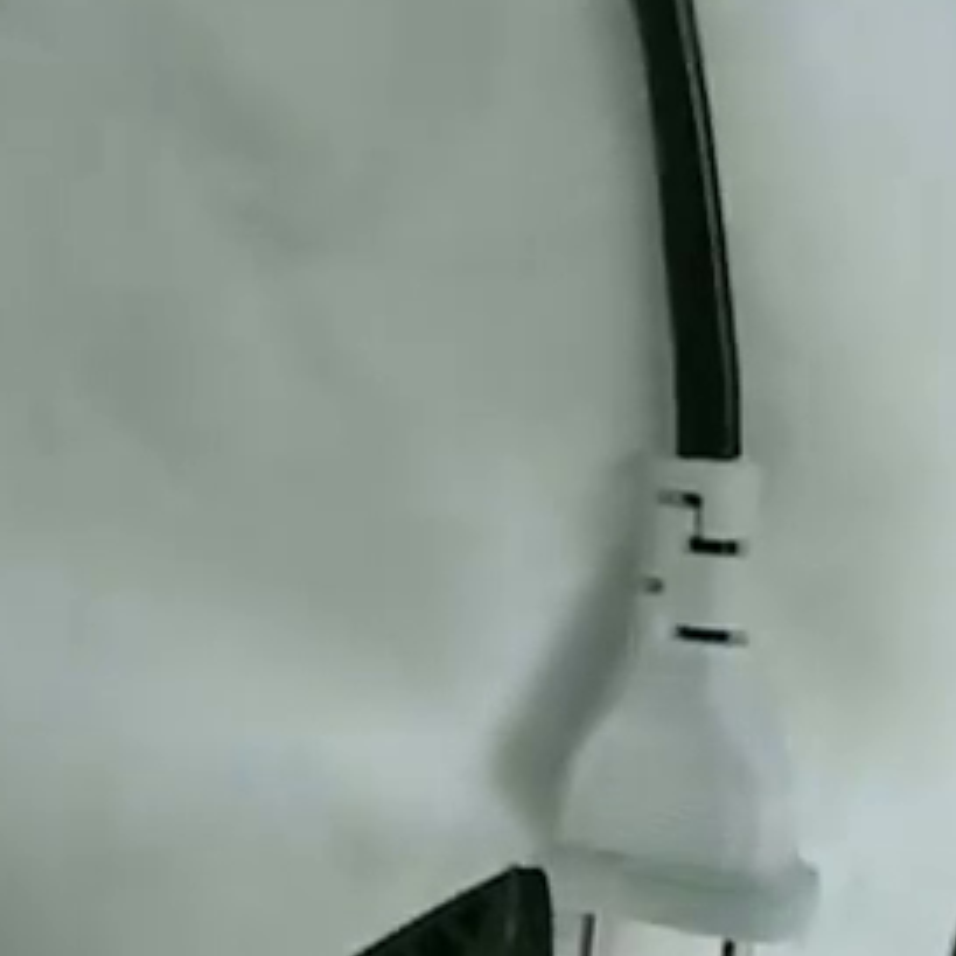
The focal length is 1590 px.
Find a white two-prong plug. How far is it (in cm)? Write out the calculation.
Pixel: (674, 838)
Edges: (561, 795), (786, 760)
Size in the image = sqrt((786 - 561)^2 + (795 - 760)^2) = 228 px
Actual size: about 2.0 cm
Distance from the camera = focal length * actual size / size in the image = 1590 * 2.0 / 228 = 13.9 cm
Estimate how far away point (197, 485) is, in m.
0.135
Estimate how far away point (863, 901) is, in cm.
14.8
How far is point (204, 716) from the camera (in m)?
0.143
